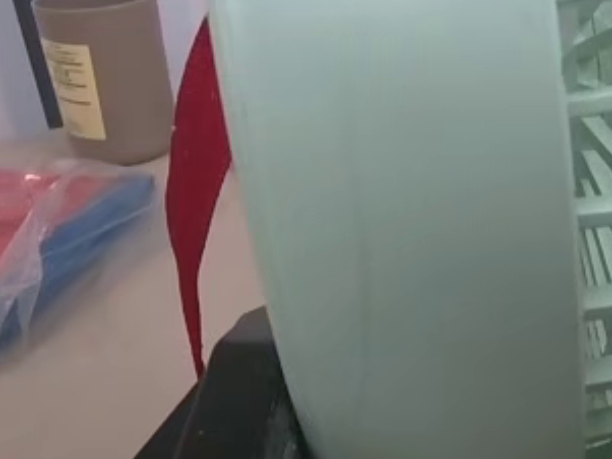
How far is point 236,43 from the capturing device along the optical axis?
0.063 m

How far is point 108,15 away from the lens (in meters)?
0.505

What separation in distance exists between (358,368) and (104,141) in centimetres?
49.4

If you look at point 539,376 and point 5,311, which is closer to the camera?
point 539,376

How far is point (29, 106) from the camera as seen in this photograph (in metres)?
0.717

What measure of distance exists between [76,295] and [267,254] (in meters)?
0.370

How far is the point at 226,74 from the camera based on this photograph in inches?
2.52

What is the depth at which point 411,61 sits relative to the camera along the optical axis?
0.061 metres

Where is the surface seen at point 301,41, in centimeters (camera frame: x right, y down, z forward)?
(0.0, -1.4, 6.2)

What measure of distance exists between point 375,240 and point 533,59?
0.061 ft

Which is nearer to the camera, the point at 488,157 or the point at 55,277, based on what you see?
the point at 488,157

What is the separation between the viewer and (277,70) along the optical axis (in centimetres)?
6.3

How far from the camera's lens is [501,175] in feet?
0.200

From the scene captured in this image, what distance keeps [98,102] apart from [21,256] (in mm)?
167

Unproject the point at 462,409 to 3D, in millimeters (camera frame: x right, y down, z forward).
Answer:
(13, 15, 66)

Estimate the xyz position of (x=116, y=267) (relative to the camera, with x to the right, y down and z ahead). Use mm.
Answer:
(-98, 20, 441)

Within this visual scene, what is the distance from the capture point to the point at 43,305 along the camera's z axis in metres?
0.410

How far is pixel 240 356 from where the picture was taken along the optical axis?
7.7 centimetres

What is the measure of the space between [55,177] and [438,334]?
408 mm
